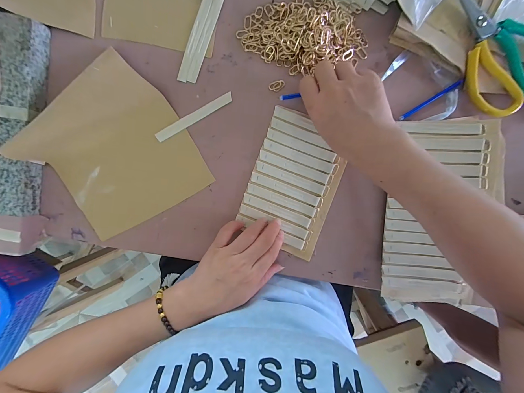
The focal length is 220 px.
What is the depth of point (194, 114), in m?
0.302
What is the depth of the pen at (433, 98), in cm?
30.4
